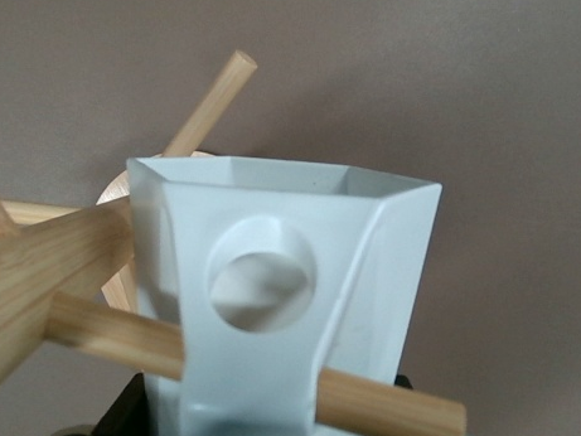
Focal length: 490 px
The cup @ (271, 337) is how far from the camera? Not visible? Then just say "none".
~0.09 m
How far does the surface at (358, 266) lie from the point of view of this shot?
~0.10 m
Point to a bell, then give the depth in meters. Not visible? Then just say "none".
none
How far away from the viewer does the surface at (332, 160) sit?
~0.36 m
